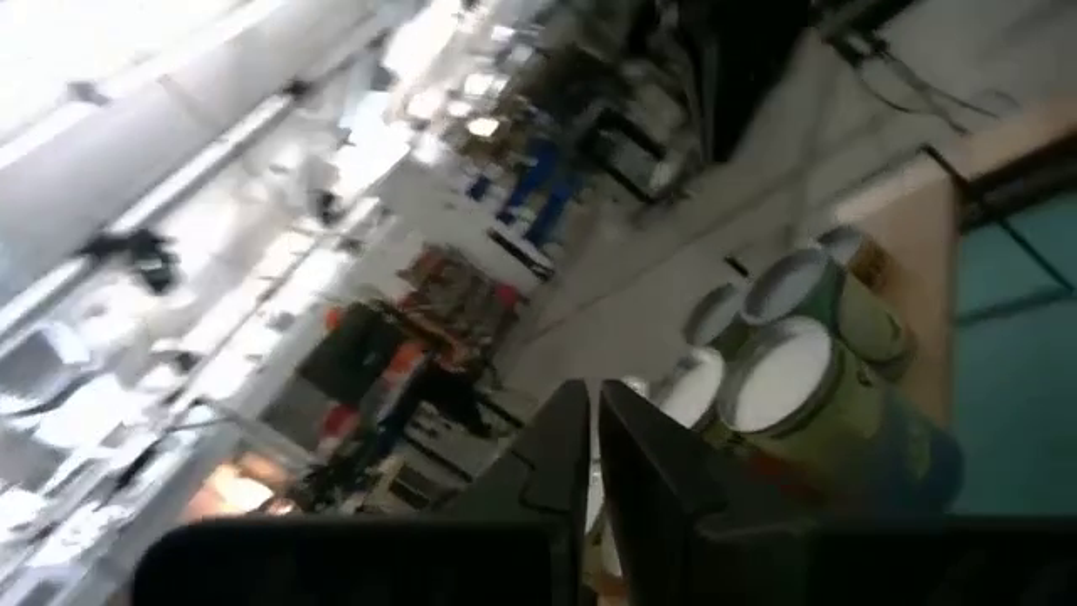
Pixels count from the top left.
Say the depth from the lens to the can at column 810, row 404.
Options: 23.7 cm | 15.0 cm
23.7 cm
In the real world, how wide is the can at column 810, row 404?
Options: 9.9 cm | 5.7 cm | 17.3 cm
5.7 cm
